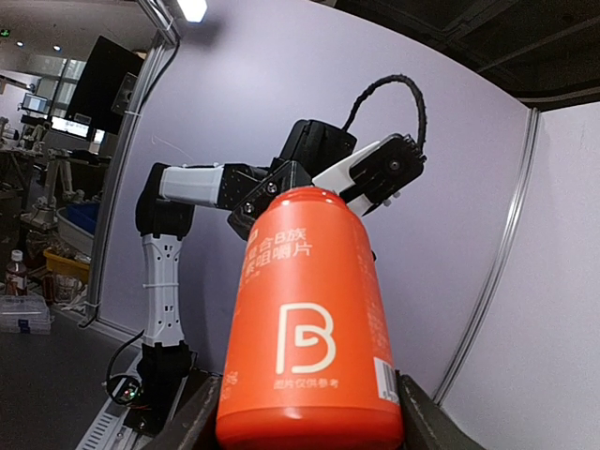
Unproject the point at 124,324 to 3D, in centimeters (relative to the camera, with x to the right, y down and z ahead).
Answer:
(-45.8, 26.0, 69.3)

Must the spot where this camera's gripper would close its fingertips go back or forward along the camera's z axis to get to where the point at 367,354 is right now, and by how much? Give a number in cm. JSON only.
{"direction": "back", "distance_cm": 1.9}

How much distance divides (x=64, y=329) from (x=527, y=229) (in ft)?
4.008

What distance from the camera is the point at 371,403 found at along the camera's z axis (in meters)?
0.063

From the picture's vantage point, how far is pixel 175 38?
0.603 metres

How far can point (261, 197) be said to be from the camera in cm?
22.1

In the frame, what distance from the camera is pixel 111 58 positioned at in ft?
2.065

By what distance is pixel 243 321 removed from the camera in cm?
8.7

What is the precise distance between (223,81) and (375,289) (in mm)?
685

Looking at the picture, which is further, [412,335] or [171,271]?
[412,335]

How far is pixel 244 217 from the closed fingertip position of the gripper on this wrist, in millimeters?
150

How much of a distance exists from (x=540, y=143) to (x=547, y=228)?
0.874 ft

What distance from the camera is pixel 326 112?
0.696 m

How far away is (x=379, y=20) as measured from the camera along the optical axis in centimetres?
268.2

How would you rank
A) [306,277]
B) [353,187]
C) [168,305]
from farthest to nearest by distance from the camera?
1. [168,305]
2. [353,187]
3. [306,277]

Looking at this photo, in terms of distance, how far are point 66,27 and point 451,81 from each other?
4421 mm

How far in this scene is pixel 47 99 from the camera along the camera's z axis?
9.881 feet

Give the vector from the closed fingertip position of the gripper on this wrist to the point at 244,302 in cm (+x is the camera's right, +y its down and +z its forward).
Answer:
(-2.0, -3.0, 0.1)

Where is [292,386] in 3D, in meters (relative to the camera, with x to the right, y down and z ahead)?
(-0.003, 0.036, 0.064)

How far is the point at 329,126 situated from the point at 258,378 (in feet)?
0.911

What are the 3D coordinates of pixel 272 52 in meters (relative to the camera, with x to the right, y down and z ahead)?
(-0.074, -0.392, 0.661)

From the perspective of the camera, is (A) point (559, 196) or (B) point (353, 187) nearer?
(B) point (353, 187)

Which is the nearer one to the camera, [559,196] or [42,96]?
[559,196]

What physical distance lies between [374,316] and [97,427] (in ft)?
1.855

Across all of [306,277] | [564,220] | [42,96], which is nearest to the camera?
[306,277]

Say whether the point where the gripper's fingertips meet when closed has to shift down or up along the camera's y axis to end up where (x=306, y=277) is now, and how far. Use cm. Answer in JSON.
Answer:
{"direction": "up", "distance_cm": 3.9}

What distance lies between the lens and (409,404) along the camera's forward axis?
0.073 metres
